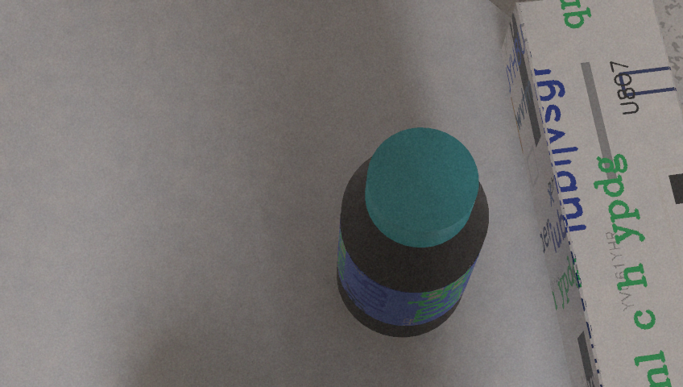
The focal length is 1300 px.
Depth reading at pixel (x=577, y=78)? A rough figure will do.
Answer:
About 41 centimeters
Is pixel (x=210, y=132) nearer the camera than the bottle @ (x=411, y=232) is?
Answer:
No
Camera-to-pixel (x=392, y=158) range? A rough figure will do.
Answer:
About 35 centimeters
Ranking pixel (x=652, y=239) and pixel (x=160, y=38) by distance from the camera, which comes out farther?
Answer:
Pixel (x=160, y=38)
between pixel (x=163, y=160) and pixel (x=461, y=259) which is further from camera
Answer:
Pixel (x=163, y=160)
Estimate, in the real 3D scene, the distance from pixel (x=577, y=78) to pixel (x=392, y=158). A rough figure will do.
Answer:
About 9 centimeters
